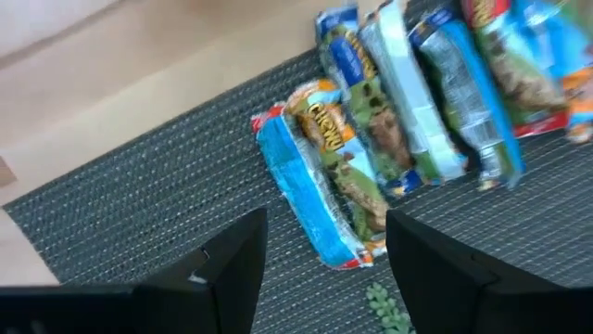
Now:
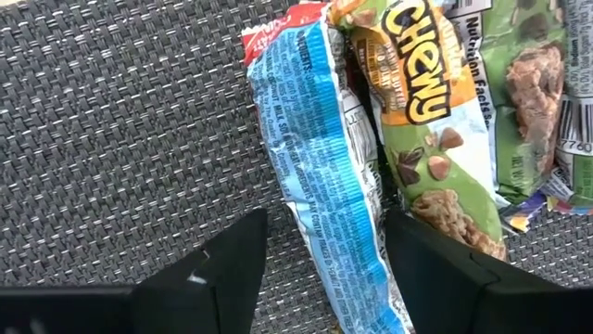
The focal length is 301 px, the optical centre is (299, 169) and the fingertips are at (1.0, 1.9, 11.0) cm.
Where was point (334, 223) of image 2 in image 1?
[303, 198]
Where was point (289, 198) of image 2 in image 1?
[282, 190]
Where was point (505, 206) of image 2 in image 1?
[385, 183]
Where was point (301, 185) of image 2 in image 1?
[287, 182]
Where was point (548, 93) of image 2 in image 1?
[389, 128]
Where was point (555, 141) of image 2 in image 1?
[405, 149]
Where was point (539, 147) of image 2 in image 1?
[392, 153]
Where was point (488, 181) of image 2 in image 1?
[370, 173]
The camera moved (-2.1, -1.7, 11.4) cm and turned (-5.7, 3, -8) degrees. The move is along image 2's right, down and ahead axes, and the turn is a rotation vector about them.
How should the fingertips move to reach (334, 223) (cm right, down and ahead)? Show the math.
In image 1: (303, 198)
Lens distortion: small
With the camera's turn undone = (303, 198) rotated by (5.7, -3, 8) degrees = (285, 167)
Shift in y = 167 − 223 = -56 px
Pixels from centre = 167 − 169 = -2 px
Depth = (focal length × move down − pixels from centre × move ahead) ÷ shift = (301 × (-1.7) − (-2) × 11.4) ÷ (-56) = (-511.7 − (-22.8)) ÷ (-56) = -488.9 ÷ (-56) = 8.7 cm
Right of the camera = (x − centre x) × depth ÷ focal length = (334 − 299) × 8.7 ÷ 301 = 1.0 cm
Down from the camera = (y − centre y) × depth ÷ focal length = (223 − 169) × 8.7 ÷ 301 = 1.6 cm
From the fingertips = (right, down, depth) − fingertips = (1.0, 1.6, 8.7) − (1.0, 1.9, 11.0) = (0.0, -0.3, -2.3) cm
Is that point where the fingertips would close? maybe
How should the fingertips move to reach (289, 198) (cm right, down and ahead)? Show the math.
In image 1: (282, 190)
Lens distortion: small
With the camera's turn undone = (282, 190) rotated by (5.7, -3, 8) degrees = (266, 156)
Shift in y = 156 − 198 = -42 px
Pixels from centre = 156 − 169 = -13 px
Depth = (focal length × move down − pixels from centre × move ahead) ÷ shift = (301 × (-1.7) − (-13) × 11.4) ÷ (-42) = (-511.7 − (-148.2)) ÷ (-42) = -363.5 ÷ (-42) = 8.7 cm
Right of the camera = (x − centre x) × depth ÷ focal length = (289 − 299) × 8.7 ÷ 301 = -0.3 cm
Down from the camera = (y − centre y) × depth ÷ focal length = (198 − 169) × 8.7 ÷ 301 = 0.8 cm
From the fingertips = (right, down, depth) − fingertips = (-0.3, 0.8, 8.7) − (1.0, 1.9, 11.0) = (-1.3, -1.1, -2.3) cm
Is that point where the fingertips would close? no
